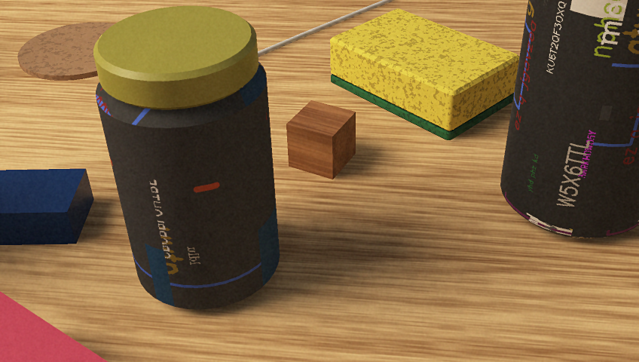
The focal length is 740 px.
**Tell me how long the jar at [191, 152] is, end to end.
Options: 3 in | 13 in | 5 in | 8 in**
5 in

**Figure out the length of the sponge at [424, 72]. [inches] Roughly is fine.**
5 in

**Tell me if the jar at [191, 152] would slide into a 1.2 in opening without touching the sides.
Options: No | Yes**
No

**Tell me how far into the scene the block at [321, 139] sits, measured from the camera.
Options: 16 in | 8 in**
16 in

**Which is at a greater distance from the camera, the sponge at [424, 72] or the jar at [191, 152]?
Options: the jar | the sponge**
the sponge

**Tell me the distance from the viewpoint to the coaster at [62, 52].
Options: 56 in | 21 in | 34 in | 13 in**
21 in

